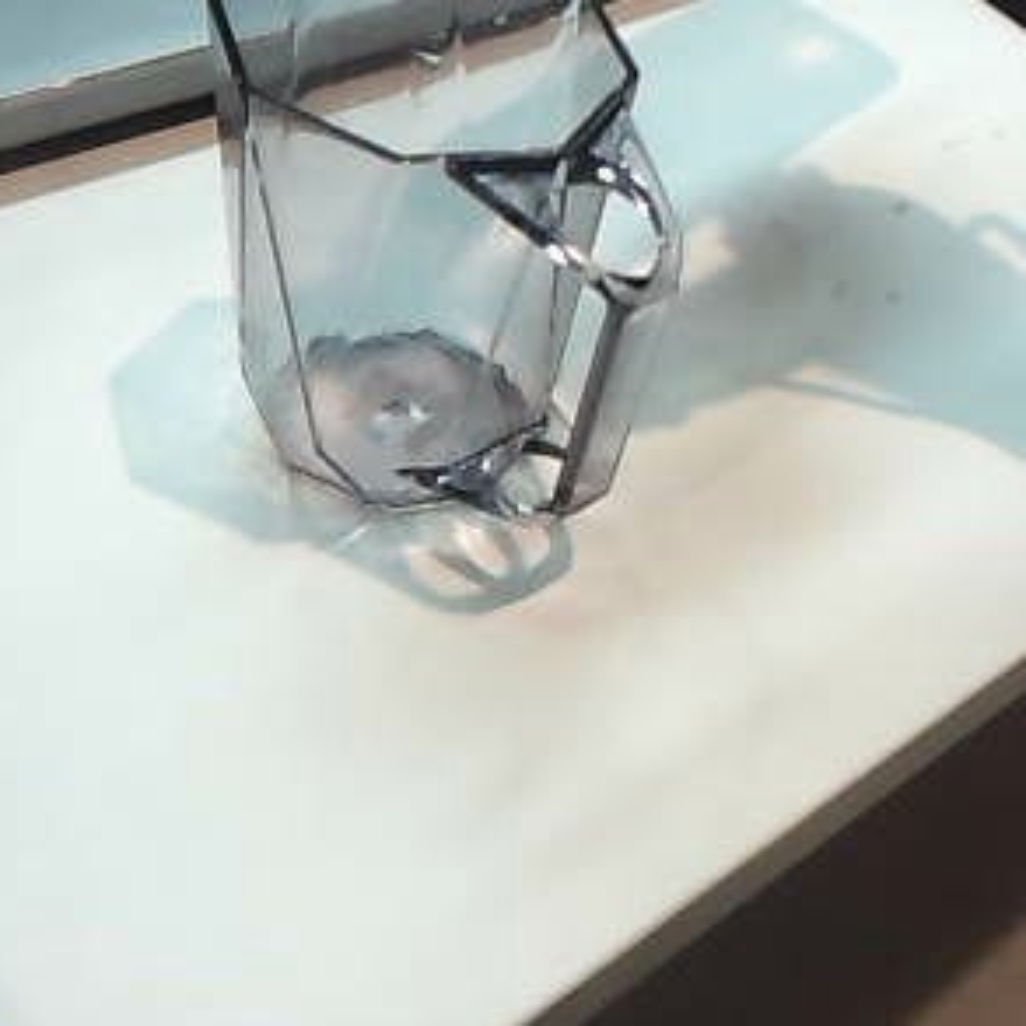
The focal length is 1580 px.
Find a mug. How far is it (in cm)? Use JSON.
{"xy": [432, 211], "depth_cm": 28.9}
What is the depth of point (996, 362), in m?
0.435
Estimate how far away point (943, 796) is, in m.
1.253
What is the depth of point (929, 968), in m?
1.152
